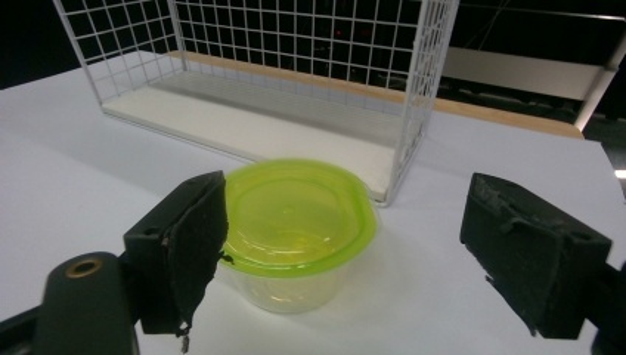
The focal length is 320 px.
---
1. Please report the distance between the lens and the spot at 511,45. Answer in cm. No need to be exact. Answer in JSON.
{"result_cm": 156}
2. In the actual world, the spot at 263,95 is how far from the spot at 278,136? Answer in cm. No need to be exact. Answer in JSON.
{"result_cm": 12}
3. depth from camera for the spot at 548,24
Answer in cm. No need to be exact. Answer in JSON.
{"result_cm": 144}
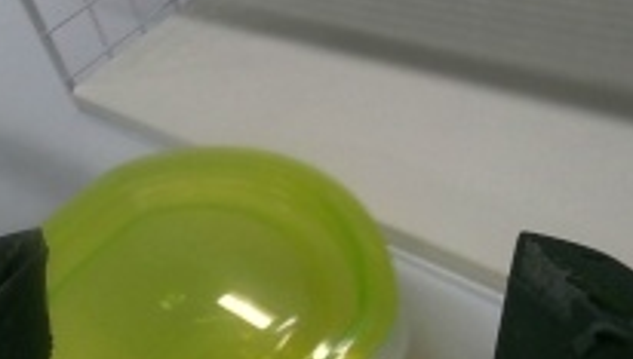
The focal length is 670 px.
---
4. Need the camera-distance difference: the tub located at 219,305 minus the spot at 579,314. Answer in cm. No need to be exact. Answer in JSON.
{"result_cm": 8}
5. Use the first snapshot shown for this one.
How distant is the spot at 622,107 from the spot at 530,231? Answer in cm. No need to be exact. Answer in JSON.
{"result_cm": 216}
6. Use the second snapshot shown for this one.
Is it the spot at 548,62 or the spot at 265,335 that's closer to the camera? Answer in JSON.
{"result": "spot at 265,335"}
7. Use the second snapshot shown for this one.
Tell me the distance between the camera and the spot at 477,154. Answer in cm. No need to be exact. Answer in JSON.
{"result_cm": 25}
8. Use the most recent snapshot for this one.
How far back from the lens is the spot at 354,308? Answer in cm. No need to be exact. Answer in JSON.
{"result_cm": 15}
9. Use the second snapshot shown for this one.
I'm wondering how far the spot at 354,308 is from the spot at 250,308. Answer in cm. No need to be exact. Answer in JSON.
{"result_cm": 3}
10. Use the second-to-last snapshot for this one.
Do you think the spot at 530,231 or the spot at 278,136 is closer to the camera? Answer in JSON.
{"result": "spot at 530,231"}
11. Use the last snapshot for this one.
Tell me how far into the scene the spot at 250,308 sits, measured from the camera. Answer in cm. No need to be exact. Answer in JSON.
{"result_cm": 16}
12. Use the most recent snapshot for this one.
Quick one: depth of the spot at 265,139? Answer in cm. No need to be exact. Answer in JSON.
{"result_cm": 27}
